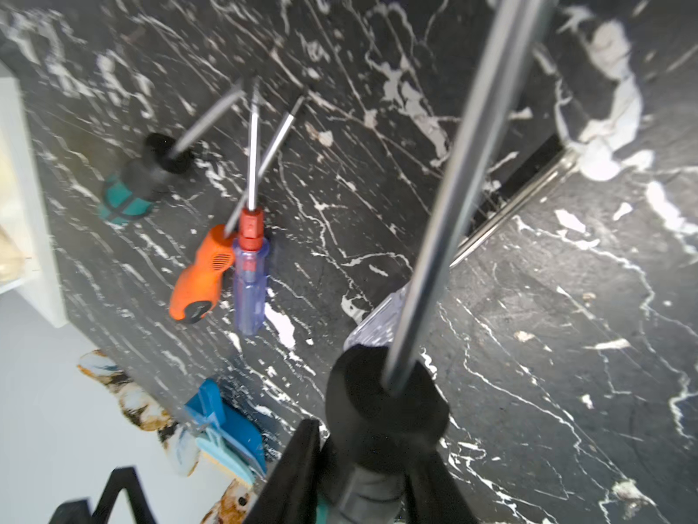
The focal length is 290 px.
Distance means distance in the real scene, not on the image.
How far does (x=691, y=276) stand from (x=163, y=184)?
9.49 inches

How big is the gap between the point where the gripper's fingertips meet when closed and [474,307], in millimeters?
79

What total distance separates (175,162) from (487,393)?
21.5cm

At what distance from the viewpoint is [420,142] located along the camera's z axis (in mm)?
117

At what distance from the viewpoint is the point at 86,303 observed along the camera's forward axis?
1.454ft

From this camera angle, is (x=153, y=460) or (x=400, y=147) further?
(x=153, y=460)

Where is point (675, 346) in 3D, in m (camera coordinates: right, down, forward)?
(0.125, 0.030, 0.106)

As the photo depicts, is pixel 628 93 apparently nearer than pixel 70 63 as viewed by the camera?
Yes

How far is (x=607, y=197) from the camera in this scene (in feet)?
0.31

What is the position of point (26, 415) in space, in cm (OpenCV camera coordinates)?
(-55.2, 24.6, 52.2)

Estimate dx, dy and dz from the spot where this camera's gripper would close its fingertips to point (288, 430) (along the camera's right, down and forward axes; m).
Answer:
(-0.071, 0.122, 0.230)

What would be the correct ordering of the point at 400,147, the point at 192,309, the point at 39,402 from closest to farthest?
1. the point at 400,147
2. the point at 192,309
3. the point at 39,402

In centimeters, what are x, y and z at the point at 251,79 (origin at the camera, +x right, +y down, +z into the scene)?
(-4.6, -8.0, 14.0)

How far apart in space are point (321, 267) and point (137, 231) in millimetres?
190

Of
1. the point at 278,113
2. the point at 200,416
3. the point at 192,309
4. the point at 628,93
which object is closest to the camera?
the point at 628,93

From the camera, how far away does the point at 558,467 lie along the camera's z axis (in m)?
0.16

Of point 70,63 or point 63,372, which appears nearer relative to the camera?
point 70,63

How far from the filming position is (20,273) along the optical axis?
43.6cm

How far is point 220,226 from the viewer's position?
0.617 ft

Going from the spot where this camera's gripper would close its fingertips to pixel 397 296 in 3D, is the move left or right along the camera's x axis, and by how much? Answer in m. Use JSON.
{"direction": "right", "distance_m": 0.022}

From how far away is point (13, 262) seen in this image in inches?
16.22

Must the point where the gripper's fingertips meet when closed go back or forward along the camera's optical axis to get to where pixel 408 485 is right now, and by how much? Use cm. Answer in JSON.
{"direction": "back", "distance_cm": 2.4}

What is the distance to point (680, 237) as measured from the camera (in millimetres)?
91

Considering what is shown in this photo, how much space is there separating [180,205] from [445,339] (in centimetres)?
19.8

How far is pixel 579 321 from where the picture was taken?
119 mm

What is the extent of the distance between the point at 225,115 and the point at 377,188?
90 mm

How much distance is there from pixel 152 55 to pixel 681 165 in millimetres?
232
